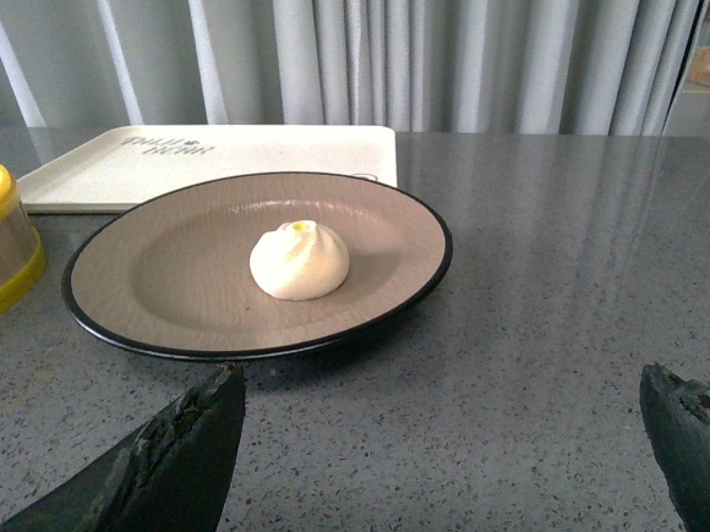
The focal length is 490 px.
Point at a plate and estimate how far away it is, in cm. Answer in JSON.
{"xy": [159, 284], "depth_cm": 29.4}
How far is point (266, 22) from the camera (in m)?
0.671
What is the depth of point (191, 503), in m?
0.079
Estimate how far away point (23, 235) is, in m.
0.339
